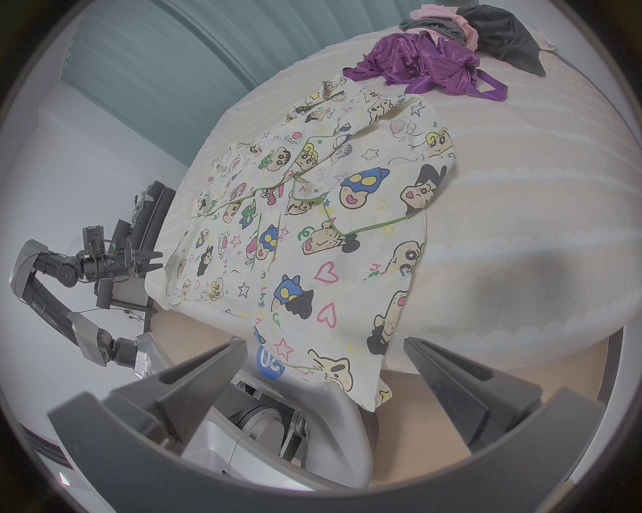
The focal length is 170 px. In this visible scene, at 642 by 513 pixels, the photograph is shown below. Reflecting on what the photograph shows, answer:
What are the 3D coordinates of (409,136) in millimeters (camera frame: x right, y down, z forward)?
(114, -154, 178)

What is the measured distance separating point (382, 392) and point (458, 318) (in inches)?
4.32

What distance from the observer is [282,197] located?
0.815 feet

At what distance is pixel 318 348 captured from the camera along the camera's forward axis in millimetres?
157

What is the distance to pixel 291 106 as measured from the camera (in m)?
0.38

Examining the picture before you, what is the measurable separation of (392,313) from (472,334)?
0.07m

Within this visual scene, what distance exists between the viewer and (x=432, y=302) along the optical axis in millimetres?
123

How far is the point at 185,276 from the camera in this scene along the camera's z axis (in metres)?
0.35

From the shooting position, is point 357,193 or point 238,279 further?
point 238,279

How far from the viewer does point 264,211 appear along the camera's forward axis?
25.7 centimetres

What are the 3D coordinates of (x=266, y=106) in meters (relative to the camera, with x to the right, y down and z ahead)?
(-0.197, -0.560, 0.499)

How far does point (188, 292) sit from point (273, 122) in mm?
481

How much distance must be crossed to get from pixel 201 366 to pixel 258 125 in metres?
0.62

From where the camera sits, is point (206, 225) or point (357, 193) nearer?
point (357, 193)

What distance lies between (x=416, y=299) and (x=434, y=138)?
0.594ft

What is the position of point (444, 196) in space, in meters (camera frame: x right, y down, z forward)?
(0.121, -0.059, 0.141)

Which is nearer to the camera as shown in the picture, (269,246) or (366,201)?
(366,201)

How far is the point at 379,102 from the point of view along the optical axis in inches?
7.32

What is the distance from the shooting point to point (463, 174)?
0.444ft

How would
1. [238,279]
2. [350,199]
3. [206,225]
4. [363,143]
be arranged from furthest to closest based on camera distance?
1. [206,225]
2. [238,279]
3. [363,143]
4. [350,199]

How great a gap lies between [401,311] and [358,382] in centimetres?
7.2

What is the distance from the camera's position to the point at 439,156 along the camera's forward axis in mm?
143

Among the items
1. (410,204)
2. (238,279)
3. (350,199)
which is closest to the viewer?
(410,204)
